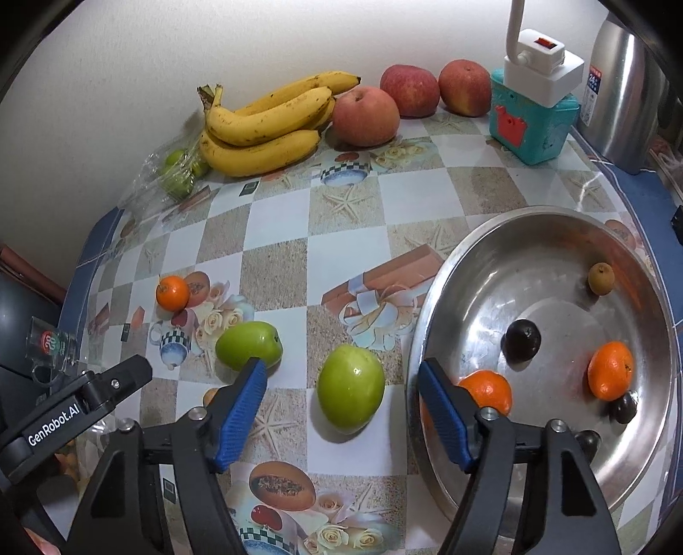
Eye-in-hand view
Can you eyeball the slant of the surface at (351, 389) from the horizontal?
9 degrees
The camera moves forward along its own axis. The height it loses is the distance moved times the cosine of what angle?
30 degrees
